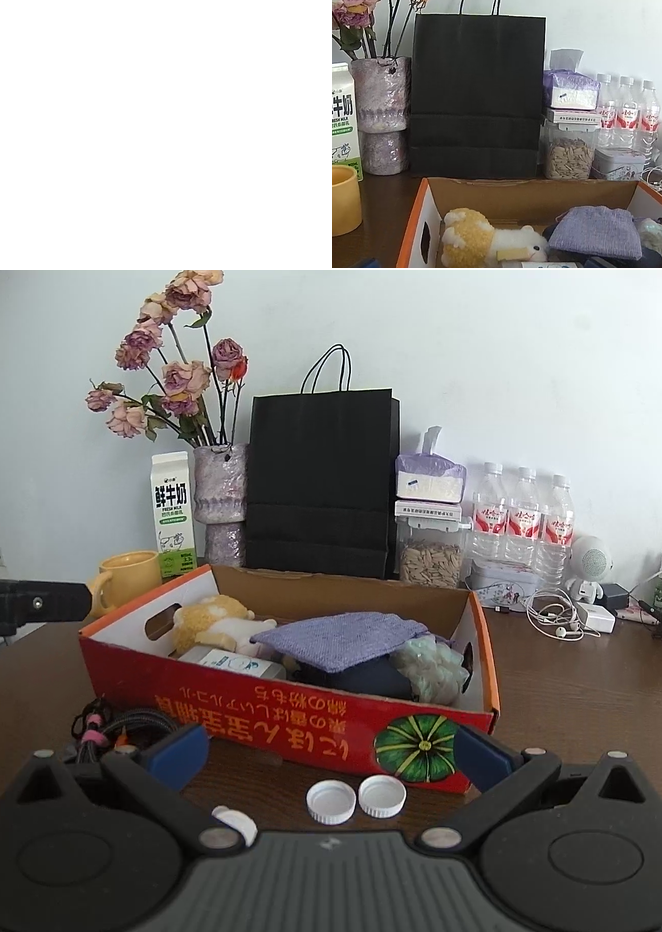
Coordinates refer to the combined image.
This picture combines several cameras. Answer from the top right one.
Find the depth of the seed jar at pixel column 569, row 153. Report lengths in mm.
Looks like 639 millimeters.

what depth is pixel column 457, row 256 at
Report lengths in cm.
I'd say 30.7 centimeters.

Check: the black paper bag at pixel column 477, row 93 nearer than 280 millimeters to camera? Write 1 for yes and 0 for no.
0

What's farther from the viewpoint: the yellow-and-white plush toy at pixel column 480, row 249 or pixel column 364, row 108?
pixel column 364, row 108

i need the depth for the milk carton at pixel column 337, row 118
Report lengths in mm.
It's roughly 540 millimeters from the lens.

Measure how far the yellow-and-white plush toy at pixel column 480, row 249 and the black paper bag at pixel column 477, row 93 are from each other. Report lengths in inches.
I'd say 14.3 inches.

